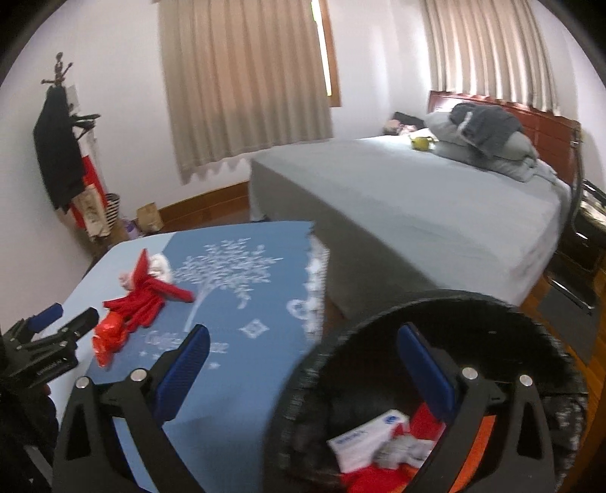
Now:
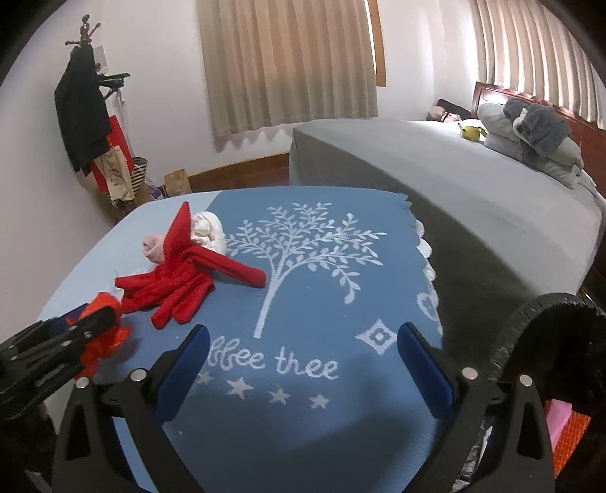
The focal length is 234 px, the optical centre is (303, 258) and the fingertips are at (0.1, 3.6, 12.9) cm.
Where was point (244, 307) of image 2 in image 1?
[180, 315]
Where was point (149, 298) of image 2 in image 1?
[125, 313]
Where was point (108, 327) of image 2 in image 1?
[92, 326]
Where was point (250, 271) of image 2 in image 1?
[184, 292]
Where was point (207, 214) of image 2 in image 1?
[160, 255]
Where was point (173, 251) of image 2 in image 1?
[137, 283]
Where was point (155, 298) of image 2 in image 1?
[128, 313]
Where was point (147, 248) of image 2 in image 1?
[122, 280]
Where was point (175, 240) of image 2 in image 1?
[138, 275]
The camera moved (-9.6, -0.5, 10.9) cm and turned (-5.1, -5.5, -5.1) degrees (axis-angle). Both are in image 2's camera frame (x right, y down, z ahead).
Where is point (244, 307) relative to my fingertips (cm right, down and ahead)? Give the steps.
Match in image 1: (180, 315)
Lens distortion: too large to triangulate
Estimated depth ≈ 20.2 cm
Right of the camera ≈ -5.3 cm
Down from the camera ≈ 4.4 cm
Offset = (right, down, depth) − fingertips = (-5.3, 4.4, 20.2) − (0.1, 3.6, 12.9) = (-5.4, 0.8, 7.3) cm
Would closing now pinch that exact spot? no
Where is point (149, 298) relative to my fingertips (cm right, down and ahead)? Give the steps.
Match in image 1: (125, 313)
Lens distortion: too large to triangulate
Estimated depth ≈ 19.6 cm
Right of the camera ≈ -15.6 cm
Down from the camera ≈ 4.0 cm
Offset = (right, down, depth) − fingertips = (-15.6, 4.0, 19.6) − (0.1, 3.6, 12.9) = (-15.7, 0.4, 6.7) cm
Would closing now pinch that exact spot? no
